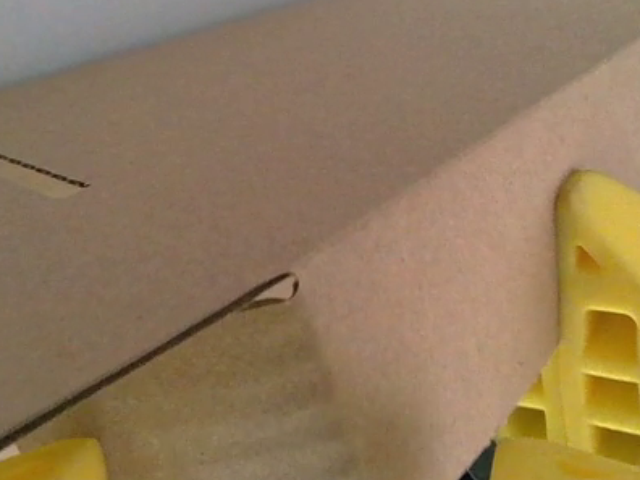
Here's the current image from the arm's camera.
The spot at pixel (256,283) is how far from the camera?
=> The spot at pixel (256,283) sits about 7.5 cm away.
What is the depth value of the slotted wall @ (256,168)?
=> It's roughly 10.7 cm from the lens.
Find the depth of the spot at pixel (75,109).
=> 16.3 cm.
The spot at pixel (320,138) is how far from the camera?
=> Close to 11.8 cm.
